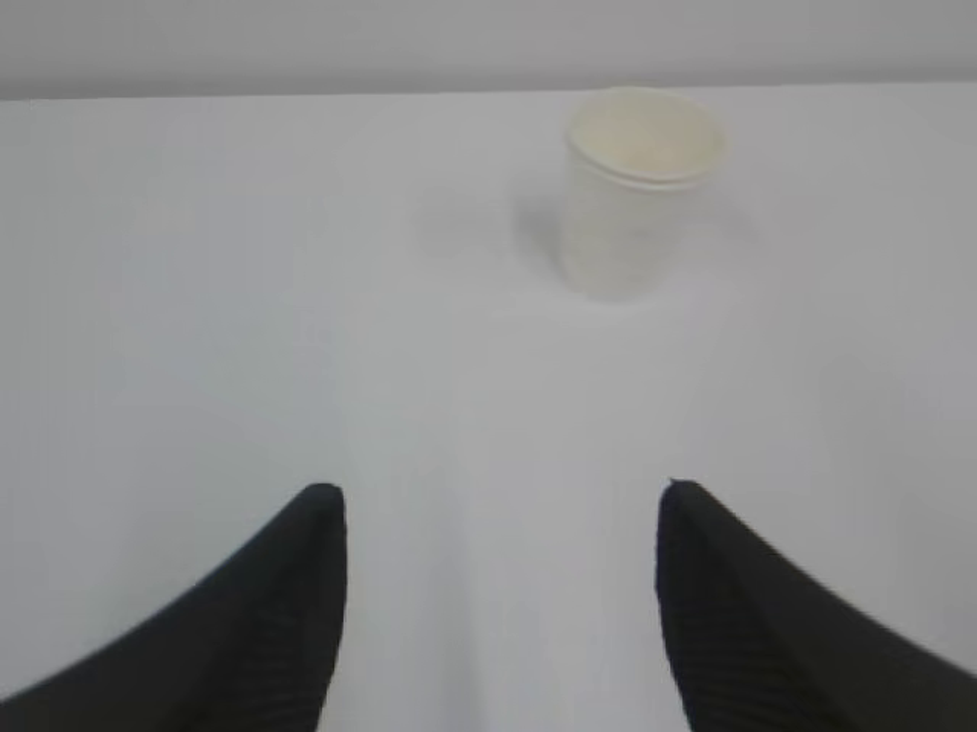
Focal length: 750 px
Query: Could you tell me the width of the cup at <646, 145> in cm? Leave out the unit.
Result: 6.0
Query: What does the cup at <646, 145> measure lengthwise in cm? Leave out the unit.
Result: 10.3
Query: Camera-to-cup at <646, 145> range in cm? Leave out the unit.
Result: 36.8
